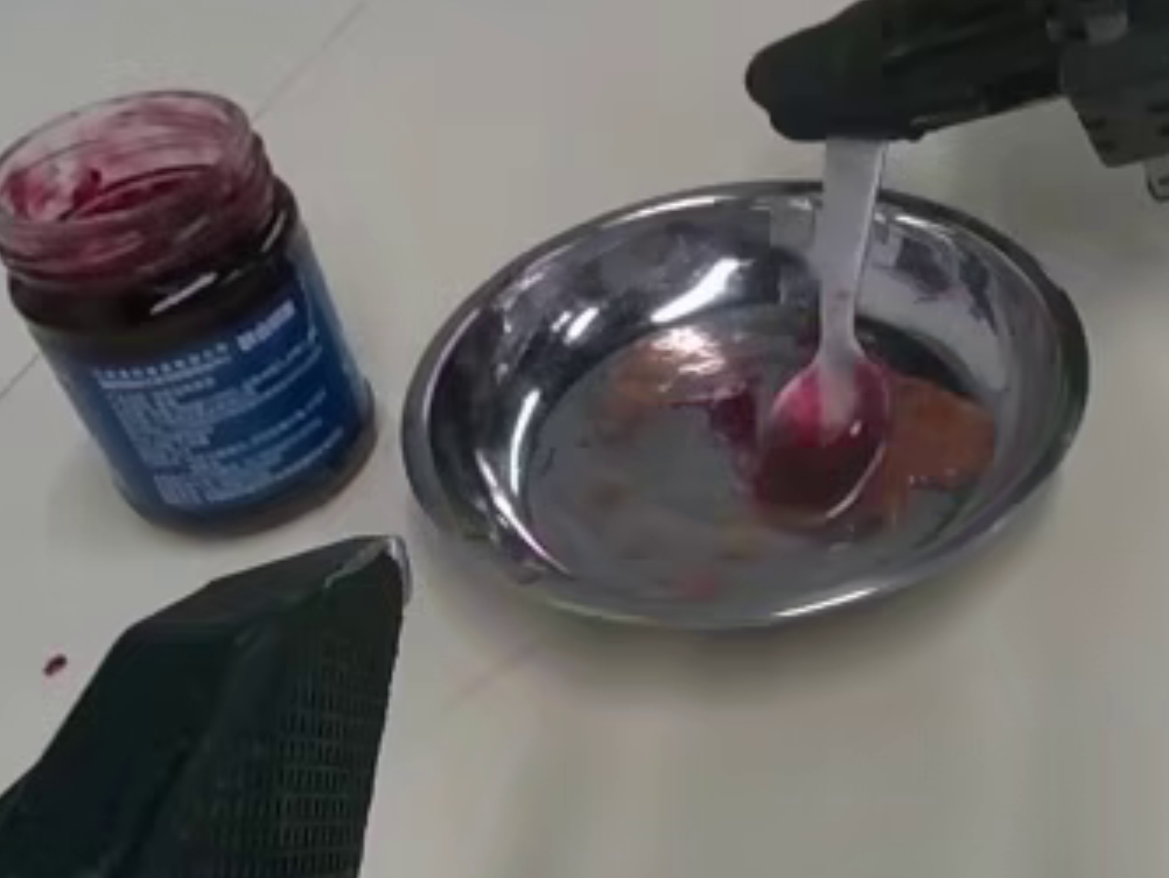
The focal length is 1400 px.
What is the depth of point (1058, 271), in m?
0.339
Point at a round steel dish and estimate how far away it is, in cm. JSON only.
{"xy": [579, 411], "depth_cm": 31.5}
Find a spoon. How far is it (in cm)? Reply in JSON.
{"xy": [820, 445], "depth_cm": 29.2}
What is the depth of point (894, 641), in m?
0.261
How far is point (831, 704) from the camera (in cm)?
25.3
